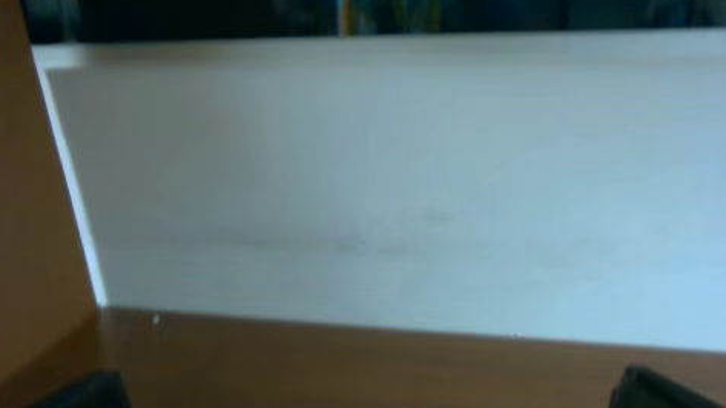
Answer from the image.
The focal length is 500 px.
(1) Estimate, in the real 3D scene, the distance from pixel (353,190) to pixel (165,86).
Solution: Just about 27.4 cm.
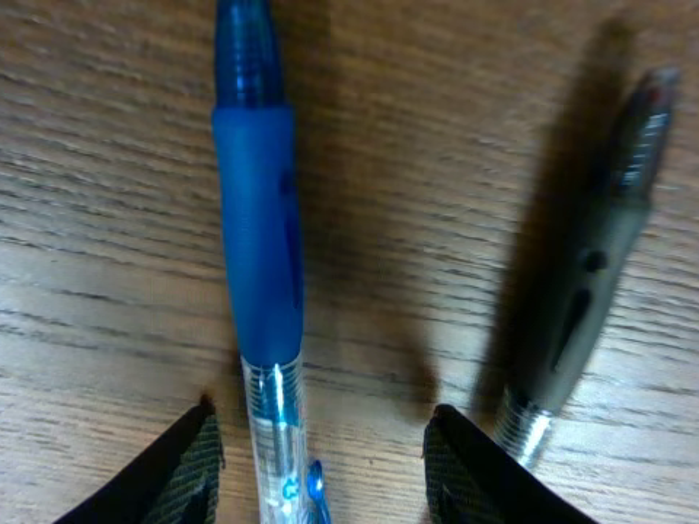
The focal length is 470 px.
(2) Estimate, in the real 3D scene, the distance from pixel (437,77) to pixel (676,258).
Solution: Just about 5.5 cm.
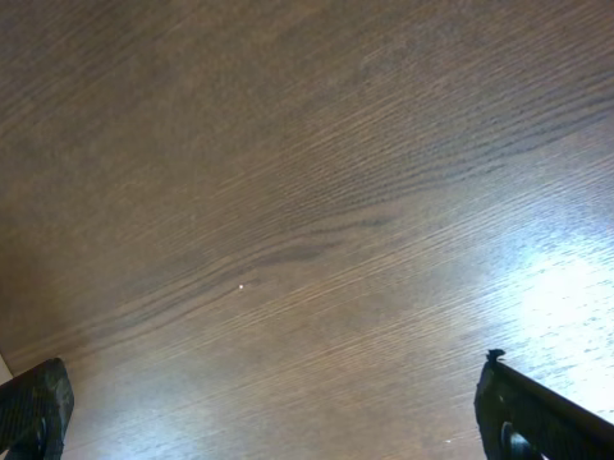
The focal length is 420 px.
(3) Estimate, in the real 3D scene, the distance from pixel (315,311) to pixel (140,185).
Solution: Just about 15.2 cm.
